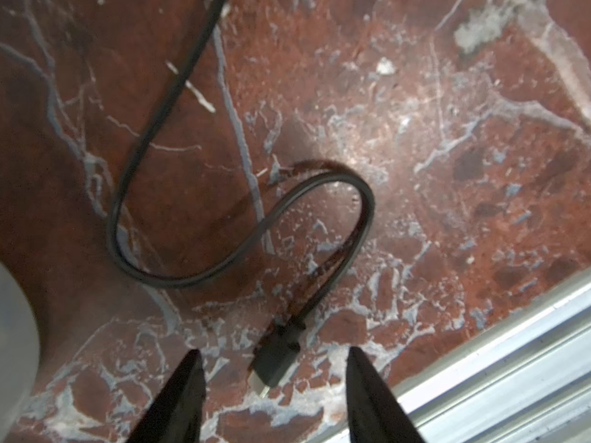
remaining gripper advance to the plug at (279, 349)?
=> Roughly 0.008 meters.
